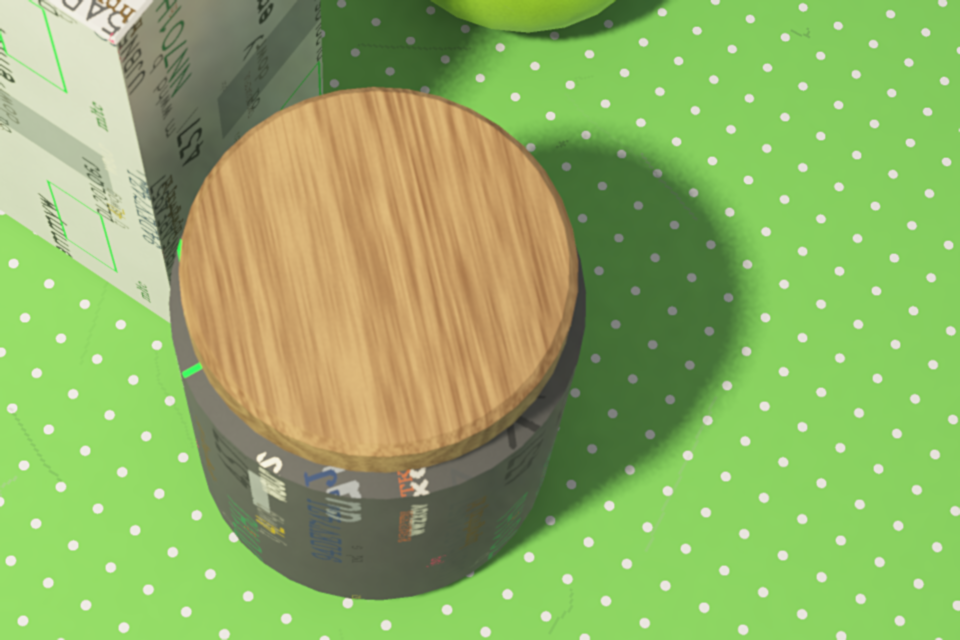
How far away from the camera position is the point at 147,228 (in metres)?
0.489

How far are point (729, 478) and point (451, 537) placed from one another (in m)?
0.095

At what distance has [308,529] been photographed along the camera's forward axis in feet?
1.530

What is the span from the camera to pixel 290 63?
0.502 metres

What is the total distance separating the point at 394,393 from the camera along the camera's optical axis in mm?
422

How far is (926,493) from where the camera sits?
0.542m

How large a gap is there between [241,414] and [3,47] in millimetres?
93

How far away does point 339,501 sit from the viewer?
17.28 inches

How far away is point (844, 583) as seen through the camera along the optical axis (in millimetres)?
533

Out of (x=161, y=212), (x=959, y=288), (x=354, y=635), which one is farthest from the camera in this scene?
(x=959, y=288)

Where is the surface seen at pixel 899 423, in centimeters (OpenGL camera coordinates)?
(10.8, -2.7, -54.8)

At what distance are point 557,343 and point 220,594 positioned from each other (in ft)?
0.453

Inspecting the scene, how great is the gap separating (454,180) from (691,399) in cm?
13.3

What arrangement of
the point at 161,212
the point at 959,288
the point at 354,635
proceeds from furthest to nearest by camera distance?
the point at 959,288, the point at 354,635, the point at 161,212

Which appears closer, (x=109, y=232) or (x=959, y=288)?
(x=109, y=232)

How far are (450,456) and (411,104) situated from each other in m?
0.075

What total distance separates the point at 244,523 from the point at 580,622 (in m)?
0.089

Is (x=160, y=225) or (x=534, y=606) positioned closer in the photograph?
(x=160, y=225)

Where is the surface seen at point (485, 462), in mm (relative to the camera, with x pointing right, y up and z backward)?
(1, -29, -438)

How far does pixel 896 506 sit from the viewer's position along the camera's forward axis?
0.540 meters

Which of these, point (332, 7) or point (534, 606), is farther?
point (332, 7)

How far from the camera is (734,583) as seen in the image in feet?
1.742

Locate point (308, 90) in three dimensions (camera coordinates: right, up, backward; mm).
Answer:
(-42, 57, -527)
